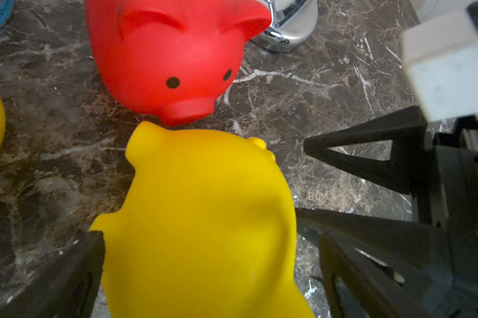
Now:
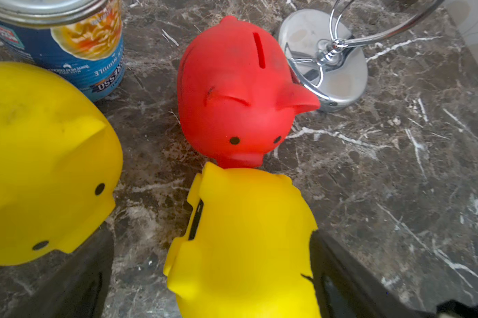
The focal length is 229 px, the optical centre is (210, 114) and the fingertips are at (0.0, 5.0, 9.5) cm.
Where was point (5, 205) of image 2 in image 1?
out of view
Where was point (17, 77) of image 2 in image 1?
out of view
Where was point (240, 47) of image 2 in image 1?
out of view
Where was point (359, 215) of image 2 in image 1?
[315, 155]
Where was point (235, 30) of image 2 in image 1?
out of view
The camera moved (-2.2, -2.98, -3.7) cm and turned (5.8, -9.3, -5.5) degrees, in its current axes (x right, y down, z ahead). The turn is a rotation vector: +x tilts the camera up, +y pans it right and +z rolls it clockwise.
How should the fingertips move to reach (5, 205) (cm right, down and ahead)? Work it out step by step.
In image 1: out of view, so can't triangulate
Estimated depth ≈ 10.2 cm
Right of the camera ≈ -9.1 cm
Down from the camera ≈ 3.8 cm
Offset = (right, down, depth) - fingertips = (-9.1, 3.8, 10.2) - (0.0, 5.0, 9.5) = (-9.1, -1.2, 0.7) cm
Would closing now pinch that exact spot? no
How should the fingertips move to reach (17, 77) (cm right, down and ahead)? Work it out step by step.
In image 1: out of view, so can't triangulate
Estimated depth ≈ 12.5 cm
Right of the camera = (x - centre x) * depth / focal length = (17 - 210) * 12.5 / 229 = -10.5 cm
Down from the camera = (y - centre y) * depth / focal length = (77 - 114) * 12.5 / 229 = -2.0 cm
Offset = (right, down, depth) - fingertips = (-10.5, -2.0, 12.5) - (0.0, 5.0, 9.5) = (-10.5, -7.0, 3.0) cm
Would closing now pinch that exact spot? no
